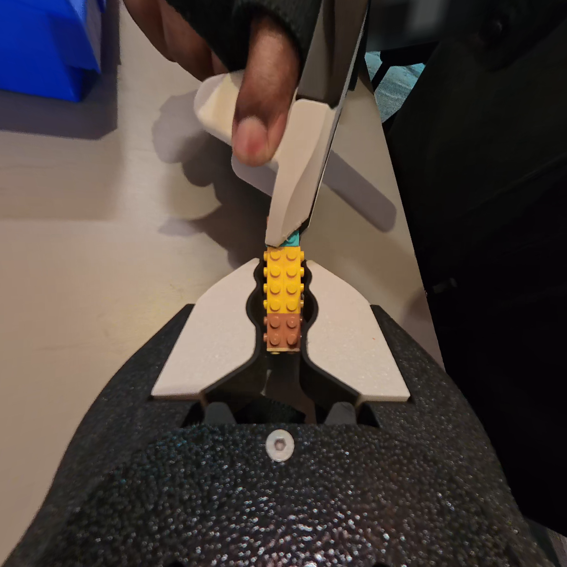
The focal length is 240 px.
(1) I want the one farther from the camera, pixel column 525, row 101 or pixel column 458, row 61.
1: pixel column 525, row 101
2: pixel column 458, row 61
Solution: 2
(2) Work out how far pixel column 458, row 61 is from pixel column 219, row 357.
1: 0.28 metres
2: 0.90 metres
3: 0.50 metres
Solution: 1
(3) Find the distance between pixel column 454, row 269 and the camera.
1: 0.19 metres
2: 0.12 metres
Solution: 1
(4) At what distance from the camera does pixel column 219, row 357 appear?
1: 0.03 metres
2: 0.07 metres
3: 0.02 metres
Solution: 2
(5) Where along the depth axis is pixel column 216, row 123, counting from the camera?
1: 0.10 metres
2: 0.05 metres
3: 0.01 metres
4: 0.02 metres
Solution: 1
